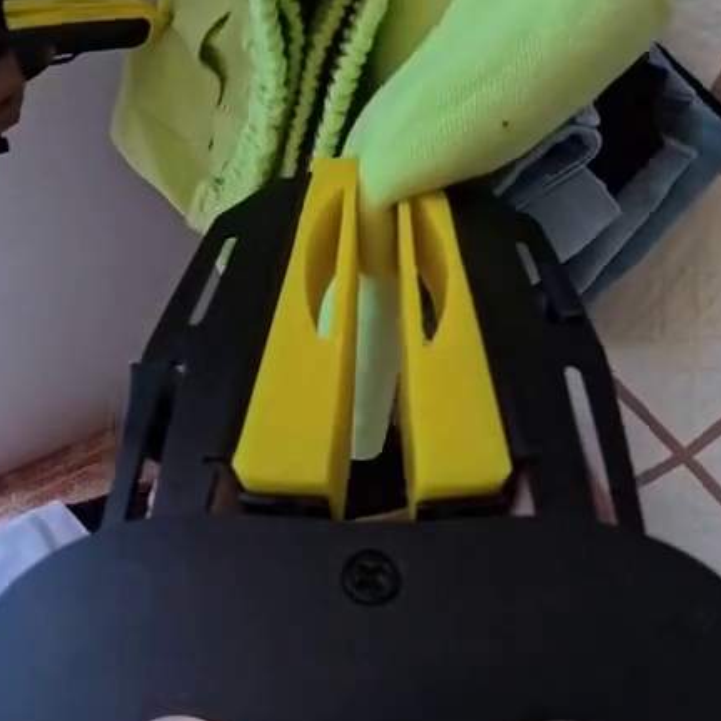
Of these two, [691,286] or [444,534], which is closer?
[444,534]

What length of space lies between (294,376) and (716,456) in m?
0.345

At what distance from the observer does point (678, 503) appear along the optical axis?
0.315 meters

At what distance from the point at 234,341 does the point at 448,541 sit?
4.8 centimetres

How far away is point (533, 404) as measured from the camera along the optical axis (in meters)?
0.073

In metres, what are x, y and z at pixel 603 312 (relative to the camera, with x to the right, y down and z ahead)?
(0.168, -0.026, 0.299)

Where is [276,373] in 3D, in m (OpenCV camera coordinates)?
(-0.014, 0.002, 0.077)

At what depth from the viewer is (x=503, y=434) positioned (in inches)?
2.77

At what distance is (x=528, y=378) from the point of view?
75 mm

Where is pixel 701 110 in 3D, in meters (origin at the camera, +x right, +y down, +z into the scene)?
(0.158, -0.103, 0.155)

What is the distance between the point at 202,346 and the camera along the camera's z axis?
0.262 ft

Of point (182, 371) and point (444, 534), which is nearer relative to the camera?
point (444, 534)

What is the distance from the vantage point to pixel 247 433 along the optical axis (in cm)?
7.2

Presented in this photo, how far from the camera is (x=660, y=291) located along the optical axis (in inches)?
10.61

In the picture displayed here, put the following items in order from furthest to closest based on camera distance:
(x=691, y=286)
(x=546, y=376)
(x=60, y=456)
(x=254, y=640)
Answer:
(x=60, y=456)
(x=691, y=286)
(x=546, y=376)
(x=254, y=640)

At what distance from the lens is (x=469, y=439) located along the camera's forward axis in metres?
0.070

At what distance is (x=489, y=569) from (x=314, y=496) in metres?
0.027

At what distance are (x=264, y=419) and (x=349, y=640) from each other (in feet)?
0.114

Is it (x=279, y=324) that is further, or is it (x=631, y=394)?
(x=631, y=394)

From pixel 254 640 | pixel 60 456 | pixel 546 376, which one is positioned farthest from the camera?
pixel 60 456

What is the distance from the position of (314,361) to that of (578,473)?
0.045m

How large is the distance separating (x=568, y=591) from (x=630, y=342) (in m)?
0.295

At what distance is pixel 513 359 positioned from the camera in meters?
0.077
